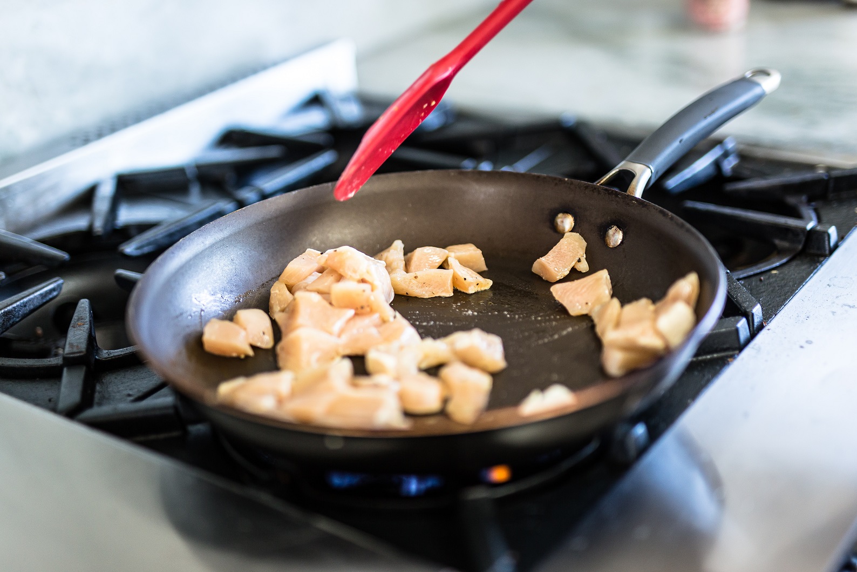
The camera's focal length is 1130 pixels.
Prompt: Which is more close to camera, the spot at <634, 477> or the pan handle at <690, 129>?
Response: Comparing the spot at <634, 477> with the pan handle at <690, 129>, the nearer to the camera is the spot at <634, 477>.

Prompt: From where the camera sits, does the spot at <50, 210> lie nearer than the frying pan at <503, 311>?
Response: No

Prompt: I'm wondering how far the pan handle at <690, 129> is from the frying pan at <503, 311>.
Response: The frying pan at <503, 311> and the pan handle at <690, 129> sit about 0.165 metres from each other.

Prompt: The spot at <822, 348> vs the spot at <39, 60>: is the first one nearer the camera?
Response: Yes

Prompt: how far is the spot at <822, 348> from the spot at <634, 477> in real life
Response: A straight line from the spot at <634, 477> to the spot at <822, 348> would be 0.146 metres long.

